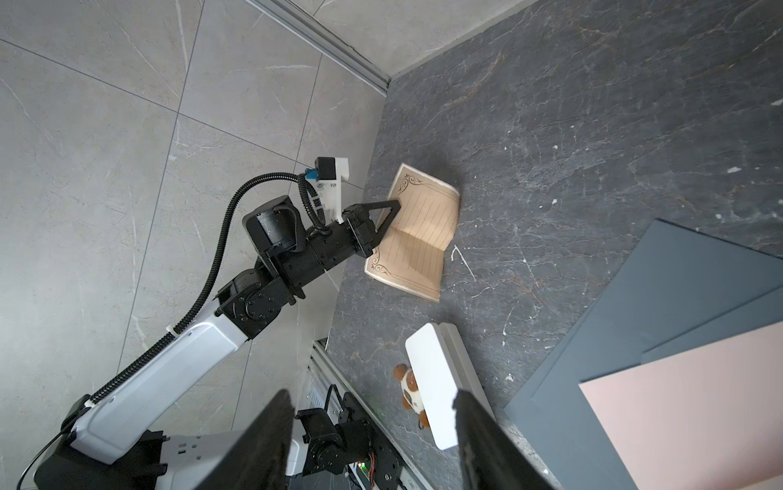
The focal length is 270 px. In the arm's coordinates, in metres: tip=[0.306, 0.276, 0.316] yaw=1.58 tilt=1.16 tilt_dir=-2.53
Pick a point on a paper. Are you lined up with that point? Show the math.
Paper: at (406, 261)
Where the gripper would land, going straight down: (623, 384)
Offset right in the image ≈ -0.219 m
Offset up in the image ≈ 0.160 m
Image right, in the arm's axes = (cos(yaw), sin(yaw)) = (cos(1.58), sin(1.58)) = (-0.009, 1.000)
Image up, in the arm's axes = (-sin(yaw), cos(yaw)) = (-1.000, -0.009)
Move = offset right * image right + offset up * image up = -0.219 * (-0.009, 1.000) + 0.160 * (-1.000, -0.009) = (-0.158, -0.220) m
Target = tip + move = (0.306, 0.276) + (-0.158, -0.220) = (0.148, 0.056) m
Length of the move = sqrt((-0.158)^2 + (-0.220)^2) = 0.271 m
Lined up (within 0.02 m)? 0.271 >= 0.02, so no
